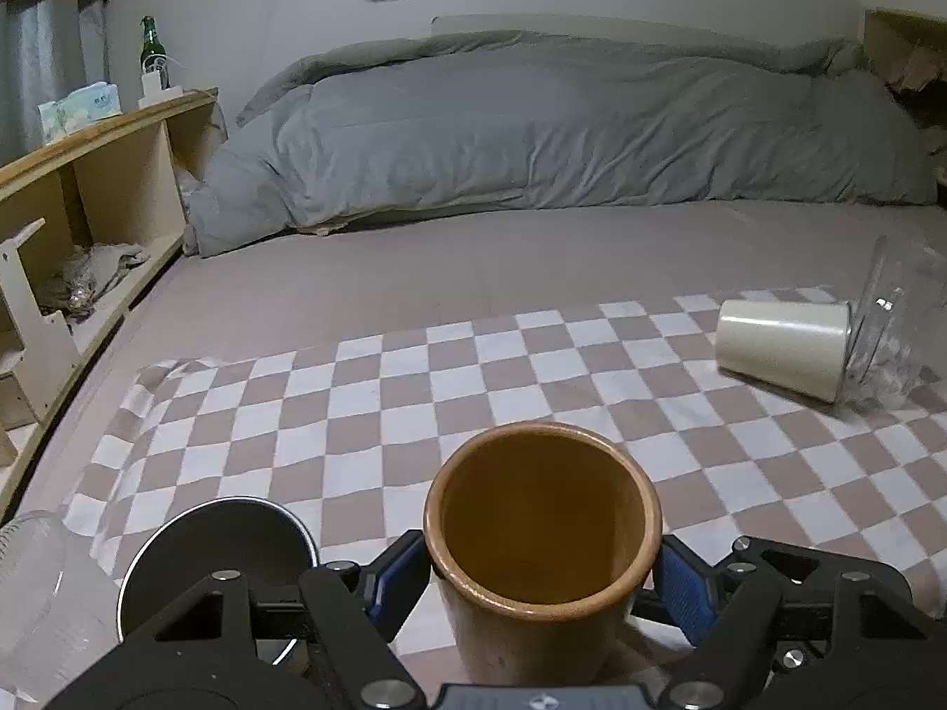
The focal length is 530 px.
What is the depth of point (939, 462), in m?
0.331
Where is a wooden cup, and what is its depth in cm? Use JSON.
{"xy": [541, 520], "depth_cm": 18.9}
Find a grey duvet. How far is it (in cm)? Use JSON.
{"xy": [502, 119], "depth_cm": 89.3}
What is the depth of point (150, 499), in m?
0.296
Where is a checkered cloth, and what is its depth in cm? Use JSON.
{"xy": [343, 435], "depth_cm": 35.5}
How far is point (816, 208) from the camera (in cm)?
103.0
